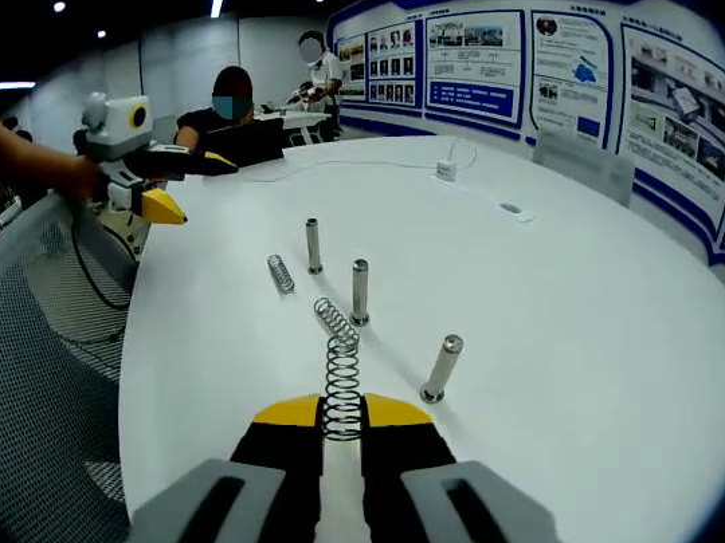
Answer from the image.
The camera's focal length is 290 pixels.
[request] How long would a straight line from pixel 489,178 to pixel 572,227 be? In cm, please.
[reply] 25 cm
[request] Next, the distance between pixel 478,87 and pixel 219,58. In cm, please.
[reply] 388 cm
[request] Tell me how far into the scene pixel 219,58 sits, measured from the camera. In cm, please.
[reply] 309 cm
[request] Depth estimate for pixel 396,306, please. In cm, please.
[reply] 25 cm
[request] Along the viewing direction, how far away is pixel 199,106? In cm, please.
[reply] 337 cm
